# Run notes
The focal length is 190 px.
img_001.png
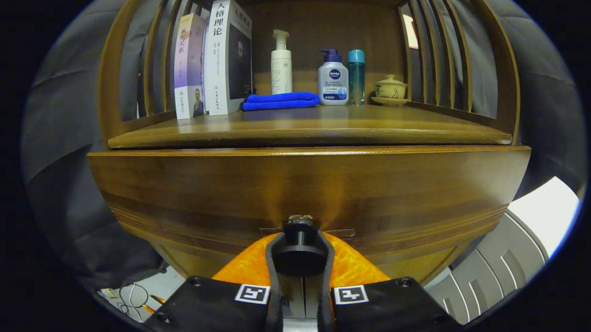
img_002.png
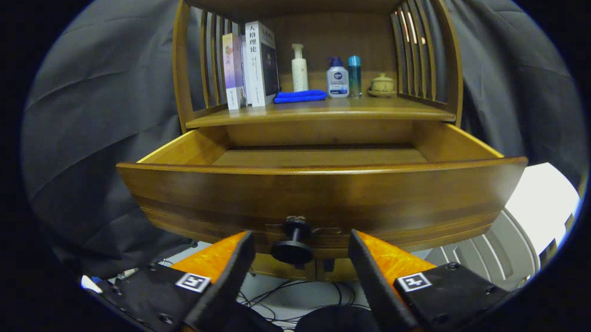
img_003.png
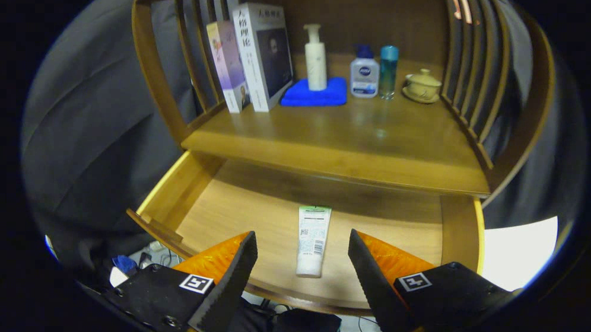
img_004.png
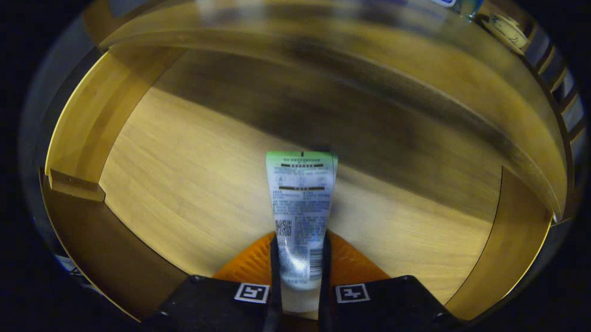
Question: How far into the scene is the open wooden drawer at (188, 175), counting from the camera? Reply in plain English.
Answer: Roughly 0.160m.

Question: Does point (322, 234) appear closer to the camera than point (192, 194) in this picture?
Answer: Yes

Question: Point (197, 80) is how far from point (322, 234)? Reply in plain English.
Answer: It comes to 0.225m.

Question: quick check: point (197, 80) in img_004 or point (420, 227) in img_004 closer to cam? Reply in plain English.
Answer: It's point (420, 227) in img_004.

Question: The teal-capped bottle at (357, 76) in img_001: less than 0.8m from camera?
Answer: Yes

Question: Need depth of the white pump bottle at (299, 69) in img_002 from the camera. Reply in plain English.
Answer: 0.481m from the camera.

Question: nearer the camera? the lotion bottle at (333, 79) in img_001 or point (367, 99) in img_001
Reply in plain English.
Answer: It looks like the lotion bottle at (333, 79) in img_001 is nearer.

